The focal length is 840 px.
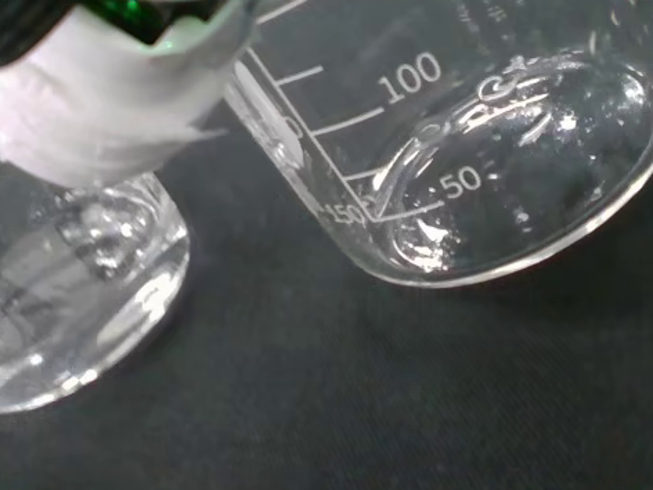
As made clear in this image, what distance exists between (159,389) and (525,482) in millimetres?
74

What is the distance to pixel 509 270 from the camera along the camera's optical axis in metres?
0.14

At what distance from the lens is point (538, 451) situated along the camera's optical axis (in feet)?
0.39

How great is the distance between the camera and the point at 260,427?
0.14 metres

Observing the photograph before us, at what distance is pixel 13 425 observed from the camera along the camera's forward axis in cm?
16.9

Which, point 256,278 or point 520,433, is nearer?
point 520,433

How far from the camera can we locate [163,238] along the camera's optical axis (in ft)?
0.62

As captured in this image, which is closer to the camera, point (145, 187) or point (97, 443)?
point (97, 443)

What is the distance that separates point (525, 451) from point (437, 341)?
2.7cm

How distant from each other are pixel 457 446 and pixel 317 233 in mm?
66

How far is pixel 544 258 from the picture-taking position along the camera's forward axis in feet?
0.46

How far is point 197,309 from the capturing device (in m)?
0.17

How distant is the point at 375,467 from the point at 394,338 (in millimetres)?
26

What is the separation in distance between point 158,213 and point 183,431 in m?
0.06

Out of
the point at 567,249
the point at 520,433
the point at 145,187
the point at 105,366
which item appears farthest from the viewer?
the point at 145,187

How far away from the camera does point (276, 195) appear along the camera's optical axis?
0.20 metres

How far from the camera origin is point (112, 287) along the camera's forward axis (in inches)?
7.10

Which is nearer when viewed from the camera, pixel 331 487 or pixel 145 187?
pixel 331 487

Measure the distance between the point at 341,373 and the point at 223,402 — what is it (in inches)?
0.89

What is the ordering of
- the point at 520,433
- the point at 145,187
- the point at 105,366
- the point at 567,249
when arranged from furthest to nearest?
the point at 145,187, the point at 105,366, the point at 567,249, the point at 520,433

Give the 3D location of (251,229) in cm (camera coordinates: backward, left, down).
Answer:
(-18.8, 1.7, -0.4)

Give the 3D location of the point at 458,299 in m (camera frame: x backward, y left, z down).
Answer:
(-0.146, -0.023, 0.010)

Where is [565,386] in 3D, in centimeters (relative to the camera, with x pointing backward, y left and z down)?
(-12.4, -3.5, 2.1)
